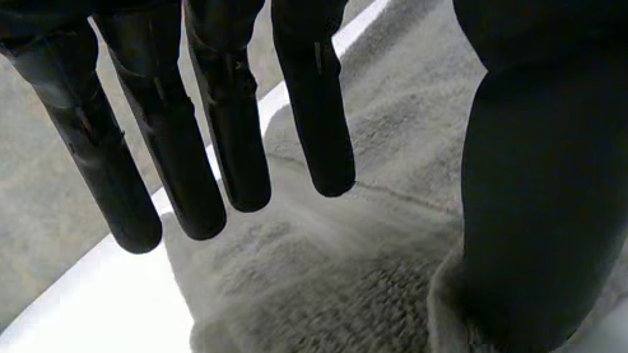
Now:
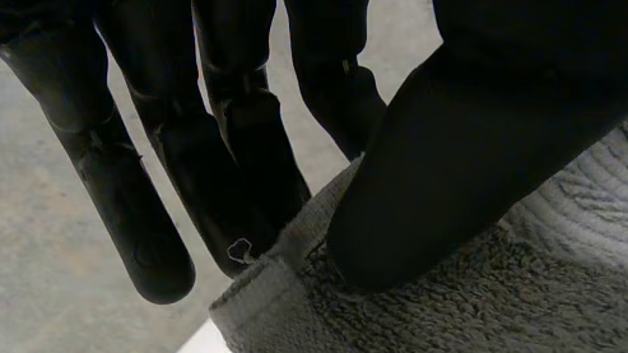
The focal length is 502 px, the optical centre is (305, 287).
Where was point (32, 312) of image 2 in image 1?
[9, 155]
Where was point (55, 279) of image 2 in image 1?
[30, 127]
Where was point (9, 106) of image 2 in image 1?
out of view
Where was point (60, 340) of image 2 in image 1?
[34, 183]
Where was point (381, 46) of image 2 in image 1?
out of view
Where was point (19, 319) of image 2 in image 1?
out of view
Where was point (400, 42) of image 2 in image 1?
out of view
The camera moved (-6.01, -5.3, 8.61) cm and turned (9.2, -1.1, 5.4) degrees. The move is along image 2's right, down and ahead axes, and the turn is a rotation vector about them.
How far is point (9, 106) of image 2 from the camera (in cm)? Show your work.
In image 1: out of view, so can't triangulate
Depth ≈ 48.4 cm
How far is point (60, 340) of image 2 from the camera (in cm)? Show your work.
In image 1: (34, 183)
Lens distortion: small
Without the rotation = (34, 183) rotated by (-9.2, 1.1, -5.4) degrees = (46, 290)
Shift in y = 290 - 340 = -50 px
Pixels from centre = 290 - 287 = 3 px
Depth = (focal length × move down - pixels from centre × move ahead) / shift = (502 × (-5.3) - 3 × 8.61) / (-50) = (-2660.6 - 25.83) / (-50) = -2686.43 / (-50) = 53.7 cm
